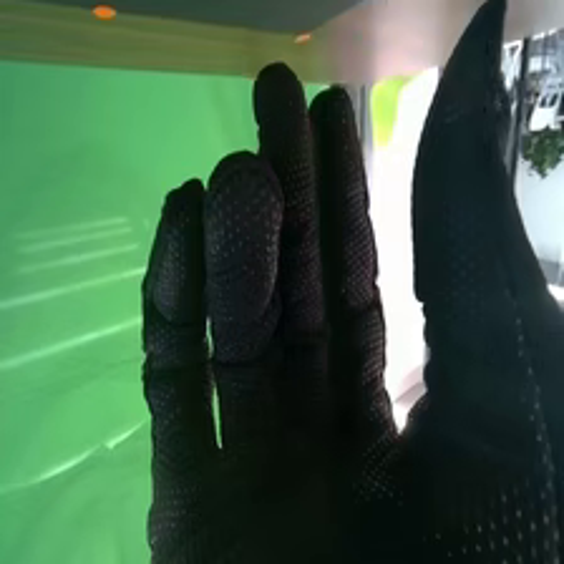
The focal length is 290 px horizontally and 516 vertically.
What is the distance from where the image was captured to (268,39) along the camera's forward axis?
0.842 ft

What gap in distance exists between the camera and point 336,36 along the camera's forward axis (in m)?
0.27

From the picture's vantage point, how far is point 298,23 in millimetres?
233
